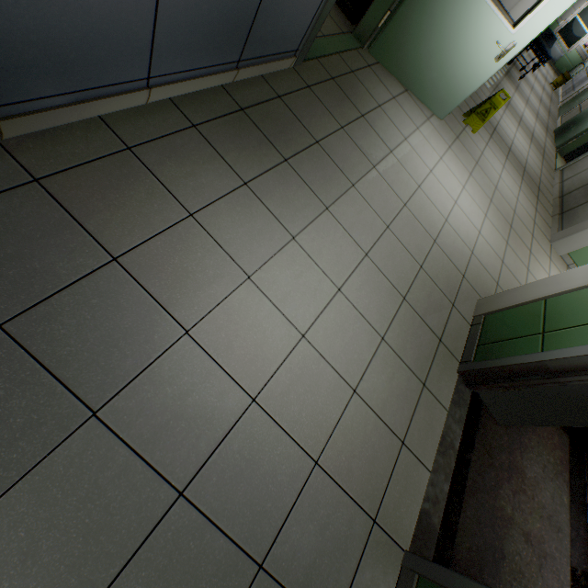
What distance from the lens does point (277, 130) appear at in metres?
2.41

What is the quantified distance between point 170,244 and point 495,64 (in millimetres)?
4569

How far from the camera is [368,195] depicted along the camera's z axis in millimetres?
2768

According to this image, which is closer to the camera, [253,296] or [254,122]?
[253,296]

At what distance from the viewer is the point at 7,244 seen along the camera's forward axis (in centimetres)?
125

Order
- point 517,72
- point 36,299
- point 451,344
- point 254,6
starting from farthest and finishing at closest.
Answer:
1. point 517,72
2. point 451,344
3. point 254,6
4. point 36,299

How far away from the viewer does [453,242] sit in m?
3.31

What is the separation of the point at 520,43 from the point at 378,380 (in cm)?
432

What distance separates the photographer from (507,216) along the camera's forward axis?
176 inches

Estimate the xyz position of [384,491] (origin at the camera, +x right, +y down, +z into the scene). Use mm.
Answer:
(547, 1196, 1776)

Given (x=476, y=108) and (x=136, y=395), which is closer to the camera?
(x=136, y=395)

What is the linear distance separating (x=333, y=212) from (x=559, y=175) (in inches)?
301

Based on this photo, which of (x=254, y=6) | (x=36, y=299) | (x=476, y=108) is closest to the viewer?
(x=36, y=299)

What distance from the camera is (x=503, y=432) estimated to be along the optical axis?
258 cm

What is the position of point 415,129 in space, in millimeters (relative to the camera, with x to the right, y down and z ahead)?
(1590, -2154, 3840)

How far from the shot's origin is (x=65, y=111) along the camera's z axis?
150 centimetres

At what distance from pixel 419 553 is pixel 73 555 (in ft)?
5.91

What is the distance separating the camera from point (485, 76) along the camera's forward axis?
3.77 meters

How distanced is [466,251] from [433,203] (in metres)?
0.67

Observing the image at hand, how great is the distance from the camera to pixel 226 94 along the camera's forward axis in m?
2.25

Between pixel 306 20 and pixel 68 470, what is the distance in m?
3.36

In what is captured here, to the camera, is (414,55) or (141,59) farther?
(414,55)

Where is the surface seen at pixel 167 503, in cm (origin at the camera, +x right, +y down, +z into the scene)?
(-53, 88, 123)
